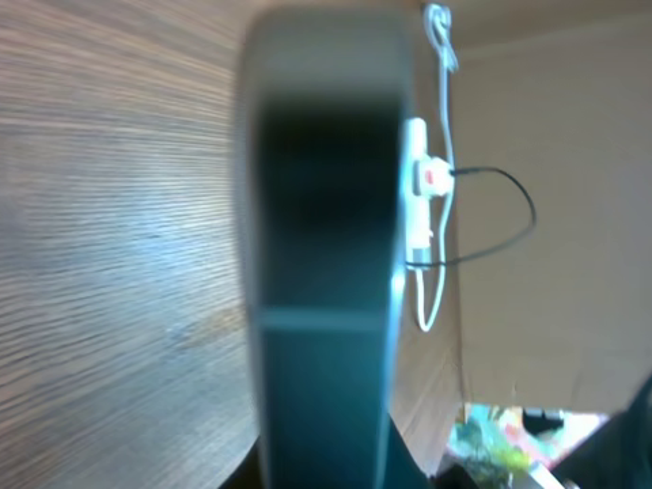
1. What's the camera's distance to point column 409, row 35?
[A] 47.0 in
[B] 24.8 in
B
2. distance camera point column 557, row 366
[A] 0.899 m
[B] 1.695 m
A
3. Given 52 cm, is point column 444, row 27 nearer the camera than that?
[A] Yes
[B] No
B
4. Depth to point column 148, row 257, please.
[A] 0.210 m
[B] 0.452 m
A
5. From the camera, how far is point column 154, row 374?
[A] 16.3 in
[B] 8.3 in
B
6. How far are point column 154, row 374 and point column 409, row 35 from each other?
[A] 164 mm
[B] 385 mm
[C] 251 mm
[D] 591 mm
D
